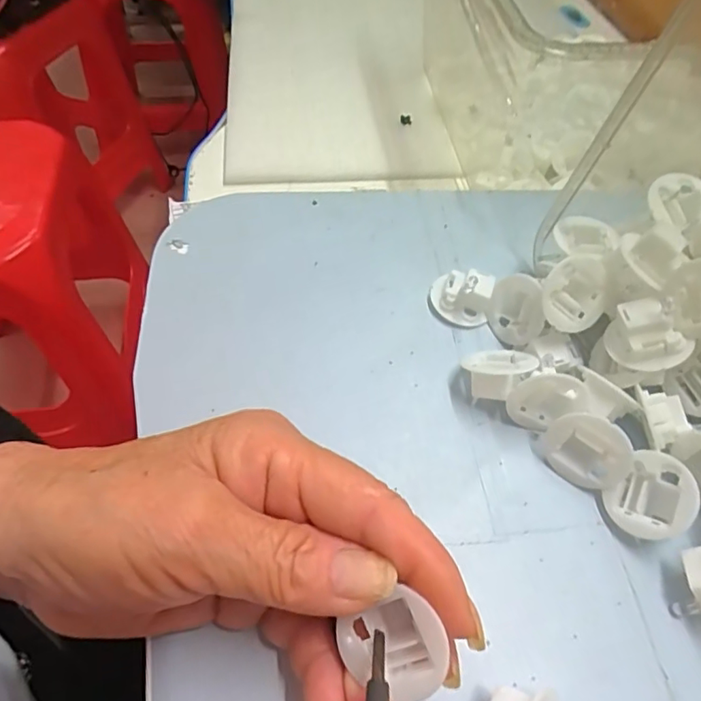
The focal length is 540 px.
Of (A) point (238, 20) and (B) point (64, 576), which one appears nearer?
(B) point (64, 576)

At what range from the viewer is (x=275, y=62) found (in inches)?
20.76

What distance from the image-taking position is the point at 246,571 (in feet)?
0.47

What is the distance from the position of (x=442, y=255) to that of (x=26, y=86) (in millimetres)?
1057

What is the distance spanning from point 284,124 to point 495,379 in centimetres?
36.2

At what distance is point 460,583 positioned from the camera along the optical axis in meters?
0.15

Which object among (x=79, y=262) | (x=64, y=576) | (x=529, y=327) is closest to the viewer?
(x=64, y=576)

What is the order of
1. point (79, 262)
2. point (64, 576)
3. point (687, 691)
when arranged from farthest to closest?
point (79, 262), point (687, 691), point (64, 576)

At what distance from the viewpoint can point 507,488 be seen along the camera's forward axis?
0.22 m

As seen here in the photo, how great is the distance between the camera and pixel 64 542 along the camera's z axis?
0.14 metres

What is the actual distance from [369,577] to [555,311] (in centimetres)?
14.4

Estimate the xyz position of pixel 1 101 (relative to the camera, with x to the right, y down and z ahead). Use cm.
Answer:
(-65.4, -46.7, 101.8)

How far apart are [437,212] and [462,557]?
18.7cm

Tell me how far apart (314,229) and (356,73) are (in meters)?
0.33

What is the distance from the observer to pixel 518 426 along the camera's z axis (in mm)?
240

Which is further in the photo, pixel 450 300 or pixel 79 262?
pixel 79 262

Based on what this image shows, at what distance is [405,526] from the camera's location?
0.504 ft

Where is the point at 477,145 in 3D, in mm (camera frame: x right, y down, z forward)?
(105, -169, 450)

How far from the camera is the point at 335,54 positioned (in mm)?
554

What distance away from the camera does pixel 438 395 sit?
0.812 feet

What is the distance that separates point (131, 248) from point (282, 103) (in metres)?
0.64

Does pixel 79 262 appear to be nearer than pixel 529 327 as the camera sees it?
No

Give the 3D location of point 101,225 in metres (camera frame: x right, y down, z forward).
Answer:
(-0.458, -0.230, 1.001)
